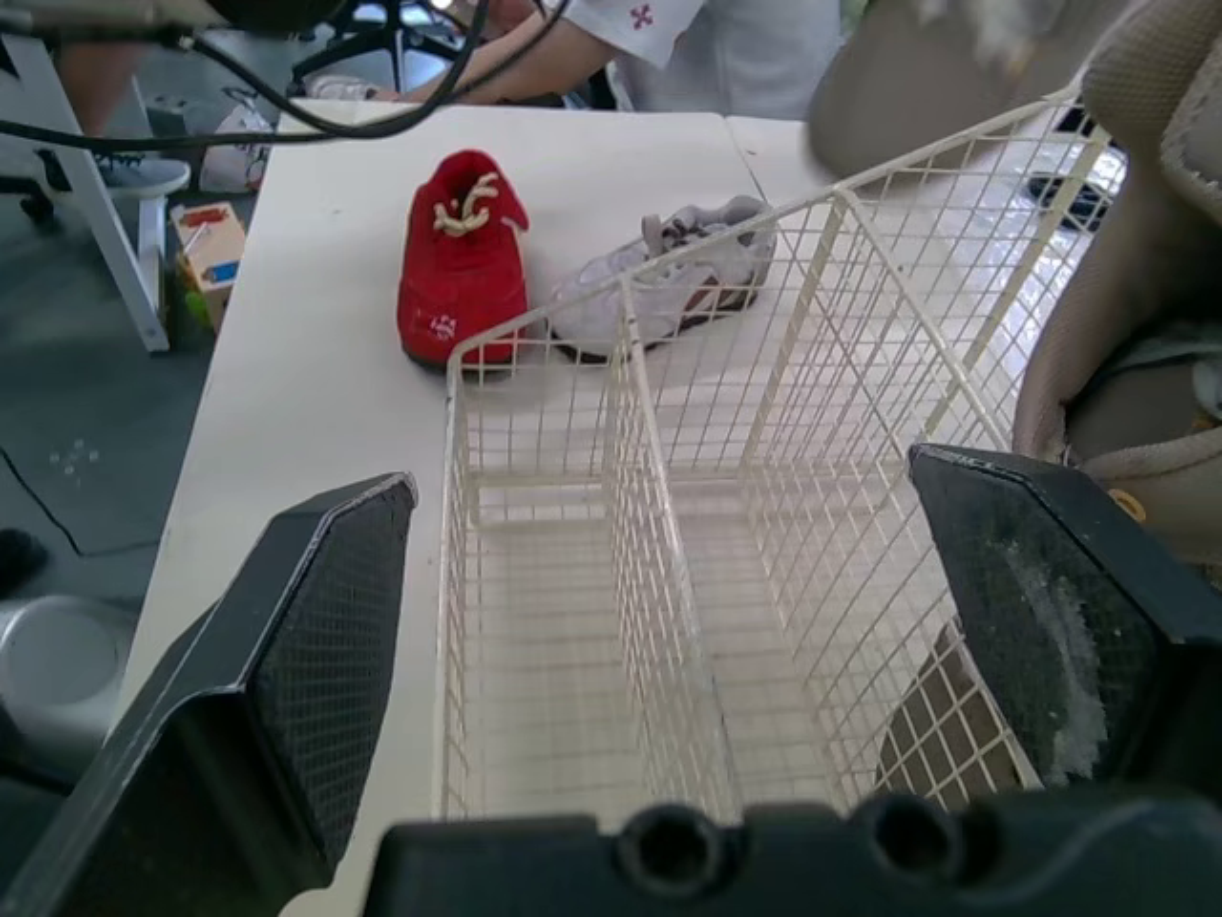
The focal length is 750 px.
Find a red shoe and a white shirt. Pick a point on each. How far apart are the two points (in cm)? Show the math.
Red shoe: at (464, 277), depth ~ 42.5 cm
White shirt: at (736, 71), depth ~ 83.4 cm
Gap in the image plane ~ 39.9 cm
Depth gap = 83.4 - 42.5 = 40.9 cm
Distance = sqrt(gap in the image plane**2 + depth gap**2) = sqrt(39.9**2 + 40.9**2) = 57.1 cm
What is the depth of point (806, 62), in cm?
83.5
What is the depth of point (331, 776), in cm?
6.9
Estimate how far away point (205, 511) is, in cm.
35.3
